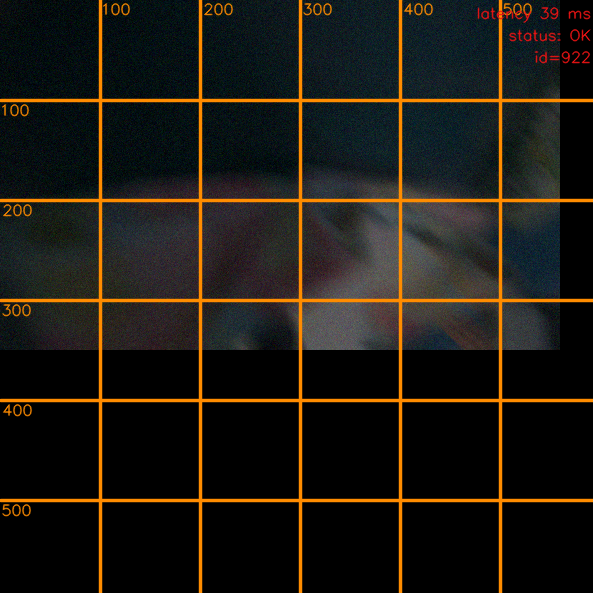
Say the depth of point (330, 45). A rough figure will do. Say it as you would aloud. Seven centimetres.
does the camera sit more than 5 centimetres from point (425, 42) Yes.
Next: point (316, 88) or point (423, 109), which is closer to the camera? Point (316, 88).
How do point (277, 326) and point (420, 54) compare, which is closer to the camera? Point (277, 326).
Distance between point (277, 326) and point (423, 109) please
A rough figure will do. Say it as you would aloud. Thirteen centimetres.
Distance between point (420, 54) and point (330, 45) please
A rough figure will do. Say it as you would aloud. Five centimetres.
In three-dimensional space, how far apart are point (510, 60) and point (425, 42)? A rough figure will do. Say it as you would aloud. Eleven centimetres.
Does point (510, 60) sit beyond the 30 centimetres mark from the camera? No.
